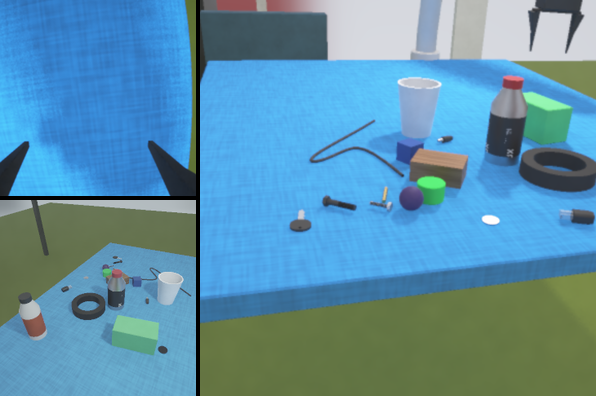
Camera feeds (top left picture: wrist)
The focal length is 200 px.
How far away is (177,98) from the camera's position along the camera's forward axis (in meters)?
0.232

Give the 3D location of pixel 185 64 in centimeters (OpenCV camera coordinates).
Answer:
(10.3, -4.0, 22.3)

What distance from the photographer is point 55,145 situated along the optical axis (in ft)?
0.797

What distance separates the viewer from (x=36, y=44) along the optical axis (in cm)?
21.5

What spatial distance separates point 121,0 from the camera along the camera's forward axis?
0.205 m

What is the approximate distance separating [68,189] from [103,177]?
5.2cm

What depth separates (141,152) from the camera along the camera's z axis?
0.247m

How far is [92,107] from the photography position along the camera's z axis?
9.15 inches

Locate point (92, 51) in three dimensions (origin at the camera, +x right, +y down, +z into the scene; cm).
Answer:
(-0.5, -5.1, 21.8)

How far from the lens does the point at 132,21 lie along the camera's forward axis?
0.692ft

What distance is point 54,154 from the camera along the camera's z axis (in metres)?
0.246

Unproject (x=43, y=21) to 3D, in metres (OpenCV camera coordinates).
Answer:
(-0.060, -0.084, 0.209)

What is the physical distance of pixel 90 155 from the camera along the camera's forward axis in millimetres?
247
